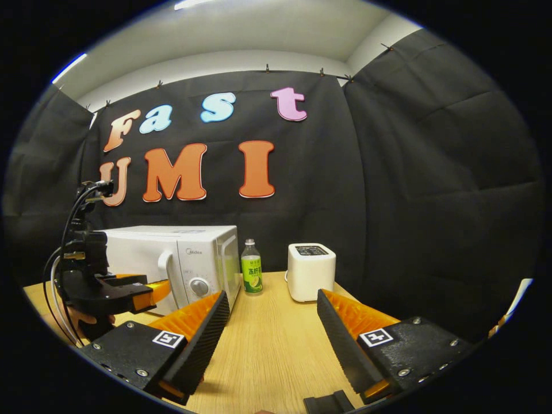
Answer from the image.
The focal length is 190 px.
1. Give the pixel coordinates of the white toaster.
311,263
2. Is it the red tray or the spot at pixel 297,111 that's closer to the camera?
no red tray in this image
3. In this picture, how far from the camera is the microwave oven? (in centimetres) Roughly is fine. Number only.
33
